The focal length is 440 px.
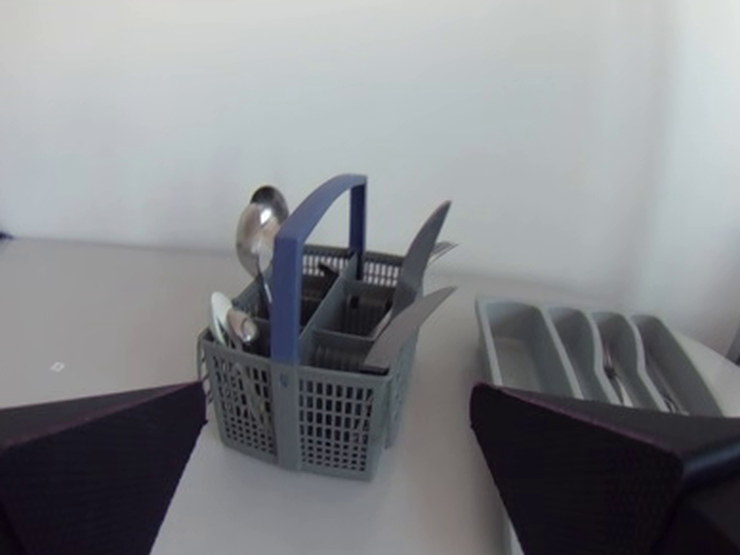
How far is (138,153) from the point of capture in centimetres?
69.9

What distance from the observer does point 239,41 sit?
2.000 ft

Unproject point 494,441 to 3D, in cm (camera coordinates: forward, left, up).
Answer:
(8.8, -2.8, -3.6)

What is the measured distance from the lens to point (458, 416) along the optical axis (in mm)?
419

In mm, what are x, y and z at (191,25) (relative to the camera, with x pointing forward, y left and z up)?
(598, 294, 428)

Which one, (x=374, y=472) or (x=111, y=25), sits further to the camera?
(x=111, y=25)

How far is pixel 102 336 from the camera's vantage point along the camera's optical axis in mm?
491

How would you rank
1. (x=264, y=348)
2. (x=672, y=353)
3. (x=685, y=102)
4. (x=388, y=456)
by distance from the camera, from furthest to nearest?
(x=685, y=102)
(x=672, y=353)
(x=388, y=456)
(x=264, y=348)

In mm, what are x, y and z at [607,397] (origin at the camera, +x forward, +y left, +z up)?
(409, -260, -129)

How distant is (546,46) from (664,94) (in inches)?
9.31

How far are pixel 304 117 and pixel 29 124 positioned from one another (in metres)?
0.629

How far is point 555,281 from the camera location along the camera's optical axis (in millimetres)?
738

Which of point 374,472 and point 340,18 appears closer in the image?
point 374,472

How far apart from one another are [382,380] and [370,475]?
105 millimetres

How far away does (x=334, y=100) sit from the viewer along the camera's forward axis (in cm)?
64.4

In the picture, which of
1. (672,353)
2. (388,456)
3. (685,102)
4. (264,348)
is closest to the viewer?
(264,348)

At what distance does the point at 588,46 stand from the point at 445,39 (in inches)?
9.41

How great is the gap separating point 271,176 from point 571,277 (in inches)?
21.94

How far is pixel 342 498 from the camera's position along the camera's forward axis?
0.319m

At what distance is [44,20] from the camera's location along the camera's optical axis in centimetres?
58.1

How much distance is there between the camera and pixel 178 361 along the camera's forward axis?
1.522 ft

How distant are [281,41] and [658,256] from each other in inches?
30.39

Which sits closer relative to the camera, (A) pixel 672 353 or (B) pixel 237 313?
(B) pixel 237 313
